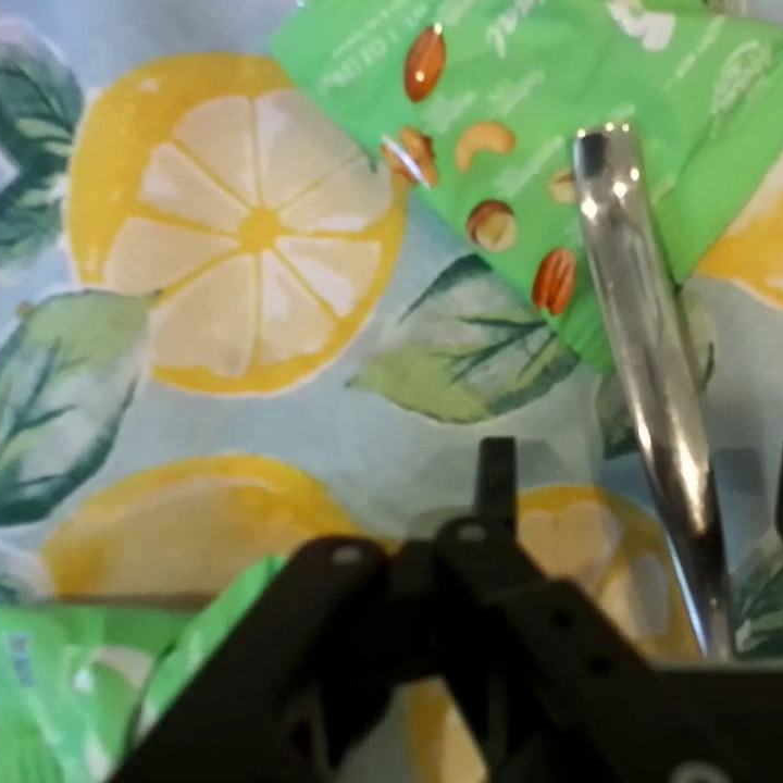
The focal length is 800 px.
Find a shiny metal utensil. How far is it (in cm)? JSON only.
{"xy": [648, 338], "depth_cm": 17.2}
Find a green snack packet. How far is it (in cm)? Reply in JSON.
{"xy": [508, 115], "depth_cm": 16.9}
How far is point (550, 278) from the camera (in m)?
0.177
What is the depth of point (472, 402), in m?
0.180
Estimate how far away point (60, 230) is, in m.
0.177
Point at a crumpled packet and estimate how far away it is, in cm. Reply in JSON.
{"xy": [61, 665], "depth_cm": 14.4}
